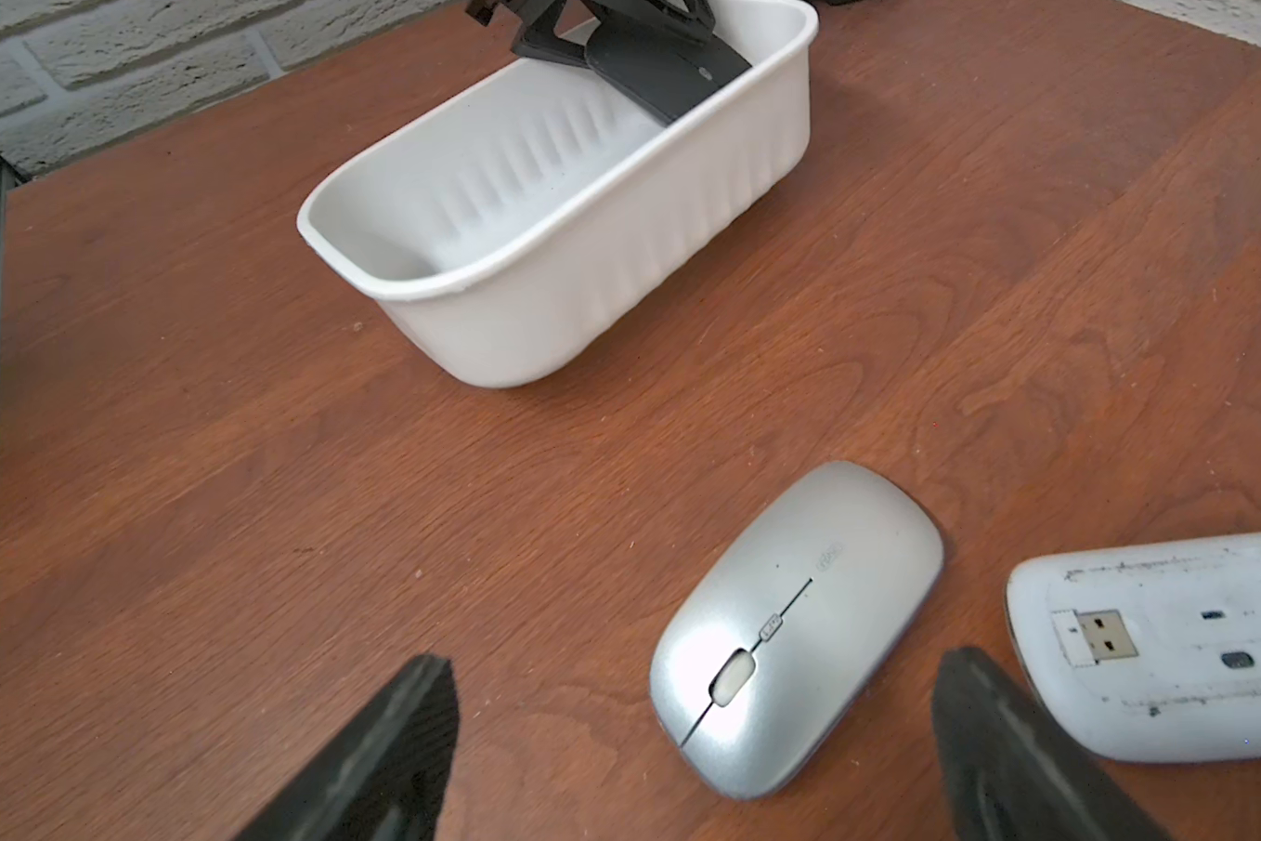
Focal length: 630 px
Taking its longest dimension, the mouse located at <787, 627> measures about 10.6 cm.
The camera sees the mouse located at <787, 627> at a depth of 19.6 cm.
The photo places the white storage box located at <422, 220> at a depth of 32.0 cm.
